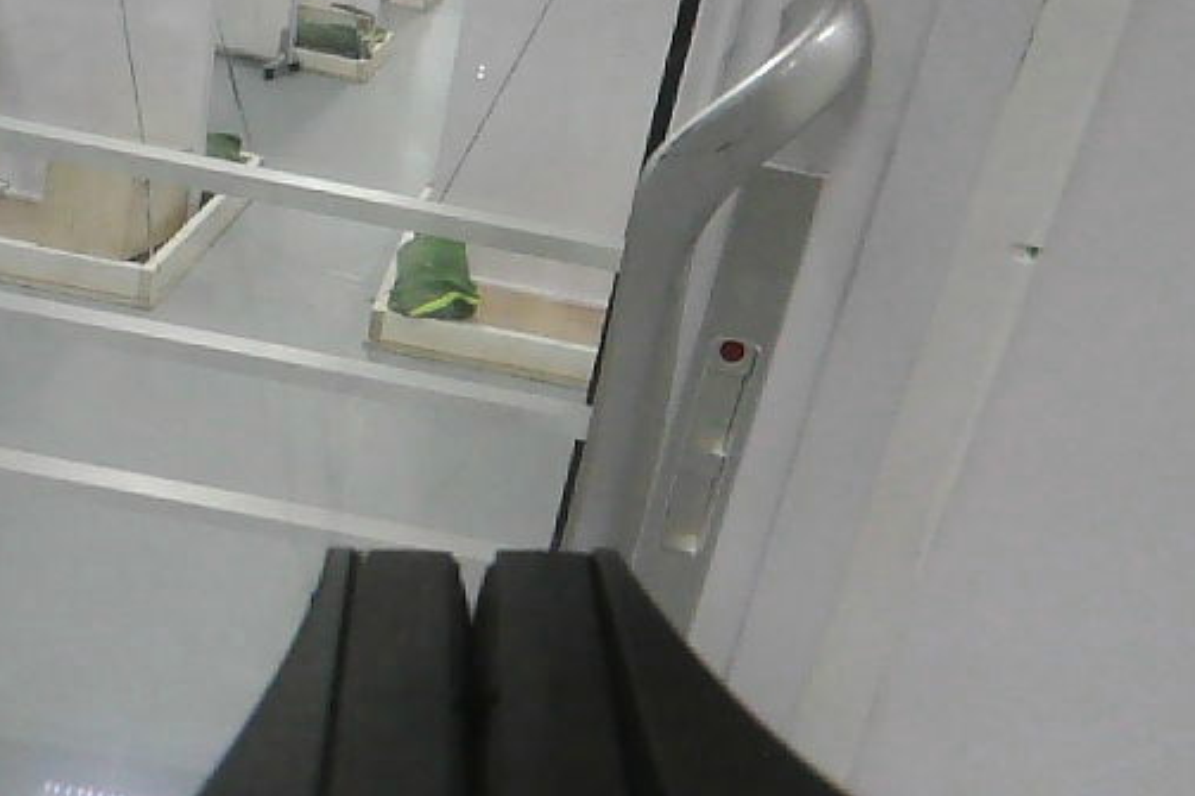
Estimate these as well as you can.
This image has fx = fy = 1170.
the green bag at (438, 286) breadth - 2.9 centimeters.
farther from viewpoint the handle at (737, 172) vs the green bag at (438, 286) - The green bag.
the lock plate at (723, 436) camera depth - 42.6 centimeters.
